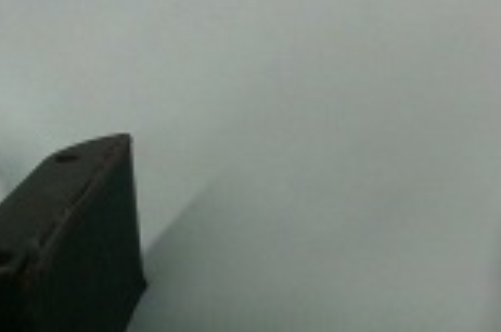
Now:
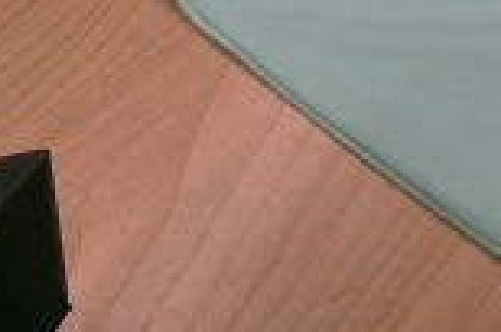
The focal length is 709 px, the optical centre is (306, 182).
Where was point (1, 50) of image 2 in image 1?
out of view
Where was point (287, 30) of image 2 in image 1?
hidden
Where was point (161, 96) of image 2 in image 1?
out of view
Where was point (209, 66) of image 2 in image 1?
out of view
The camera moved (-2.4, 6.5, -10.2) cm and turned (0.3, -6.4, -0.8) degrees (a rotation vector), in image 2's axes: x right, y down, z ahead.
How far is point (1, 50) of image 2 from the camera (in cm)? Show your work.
In image 1: out of view, so can't triangulate
Depth by eye ≈ 21.4 cm
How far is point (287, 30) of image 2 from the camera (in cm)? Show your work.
In image 1: hidden, so can't triangulate
Depth by eye ≈ 20.8 cm
